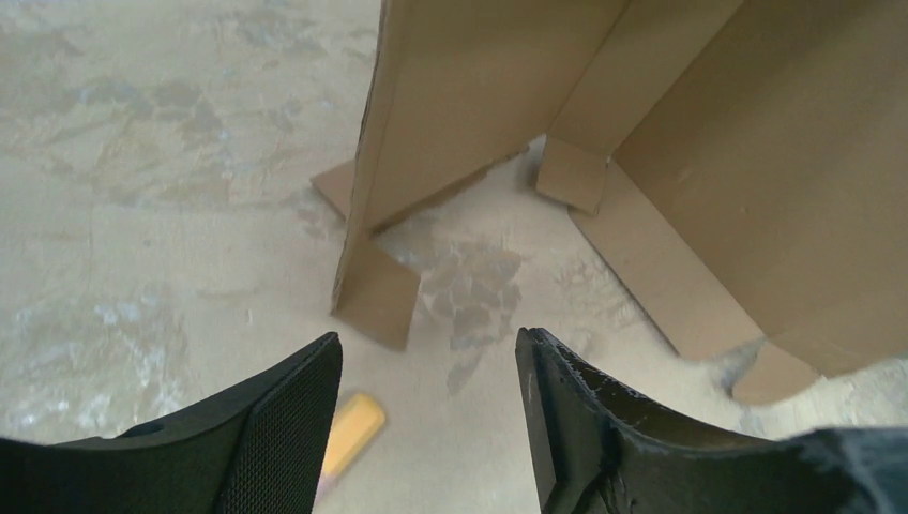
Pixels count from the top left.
- After a quarter turn to the right, which edge would the cardboard at pixel <716, 107> be closer to, the top or bottom?
- Bottom
- Measured horizontally, which side edge of the photo is a shorter distance from the cardboard at pixel <716, 107>: left or right?
- Right
- From the wrist camera's view, if the gripper slides right, is it moving toward or away from the orange highlighter at pixel <358, 423>?
- Away from
